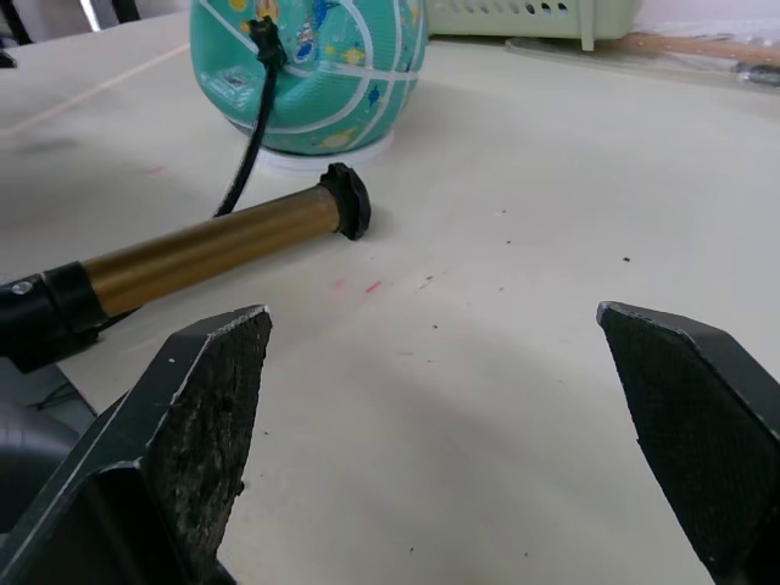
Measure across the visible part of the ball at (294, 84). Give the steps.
Real size ≈ 15.5 cm
Edge pixels: (198, 84), (416, 84)
Apparent size = 416 - 198 = 218 px
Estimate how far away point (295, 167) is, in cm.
35.1
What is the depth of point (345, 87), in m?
0.292
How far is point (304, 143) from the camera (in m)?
0.324
